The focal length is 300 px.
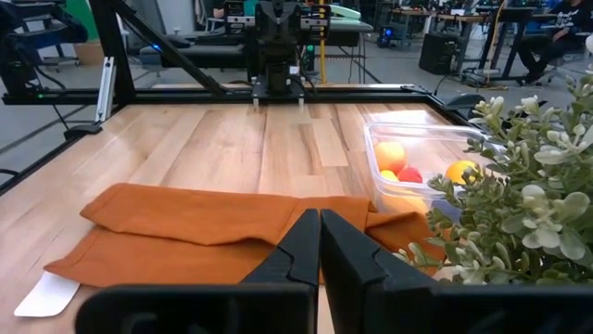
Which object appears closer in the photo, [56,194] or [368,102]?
[56,194]

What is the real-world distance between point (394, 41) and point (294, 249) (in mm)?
5894

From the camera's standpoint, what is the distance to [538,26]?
404.6 cm

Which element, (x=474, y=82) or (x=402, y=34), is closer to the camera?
(x=474, y=82)

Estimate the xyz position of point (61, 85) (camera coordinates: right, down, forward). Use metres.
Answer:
(-0.583, -0.212, 0.743)

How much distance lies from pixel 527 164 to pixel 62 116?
906 millimetres

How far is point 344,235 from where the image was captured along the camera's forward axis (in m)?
0.08

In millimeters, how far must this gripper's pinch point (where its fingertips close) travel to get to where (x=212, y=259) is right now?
213

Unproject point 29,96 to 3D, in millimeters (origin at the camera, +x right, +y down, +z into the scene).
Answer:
(-649, -180, 726)

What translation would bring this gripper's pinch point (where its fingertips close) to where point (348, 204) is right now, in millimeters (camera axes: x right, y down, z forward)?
(52, 20, 232)

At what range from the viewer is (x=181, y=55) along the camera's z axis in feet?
2.21

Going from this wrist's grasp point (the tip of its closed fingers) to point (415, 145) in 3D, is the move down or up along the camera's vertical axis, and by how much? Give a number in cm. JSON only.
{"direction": "up", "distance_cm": 5.7}

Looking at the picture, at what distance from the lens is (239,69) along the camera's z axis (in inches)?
43.07

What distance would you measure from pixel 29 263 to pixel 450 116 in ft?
2.45

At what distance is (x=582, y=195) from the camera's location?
8.9 cm

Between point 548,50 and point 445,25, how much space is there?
147.9cm

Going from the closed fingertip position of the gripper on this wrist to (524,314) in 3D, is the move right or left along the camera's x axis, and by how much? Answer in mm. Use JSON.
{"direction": "right", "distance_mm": 18}

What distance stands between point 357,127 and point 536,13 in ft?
16.38

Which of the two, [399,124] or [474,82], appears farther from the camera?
[474,82]

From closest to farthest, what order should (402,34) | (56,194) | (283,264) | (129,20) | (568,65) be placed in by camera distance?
(283,264)
(56,194)
(129,20)
(568,65)
(402,34)

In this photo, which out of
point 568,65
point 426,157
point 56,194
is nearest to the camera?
point 56,194

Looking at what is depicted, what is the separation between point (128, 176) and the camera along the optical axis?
43.1cm

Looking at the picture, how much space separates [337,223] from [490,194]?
0.09 metres

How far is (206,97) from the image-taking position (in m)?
0.72

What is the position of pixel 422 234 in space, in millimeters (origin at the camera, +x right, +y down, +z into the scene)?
(119, 59, 277)

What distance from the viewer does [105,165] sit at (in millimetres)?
457

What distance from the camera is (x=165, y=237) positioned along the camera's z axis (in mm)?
314
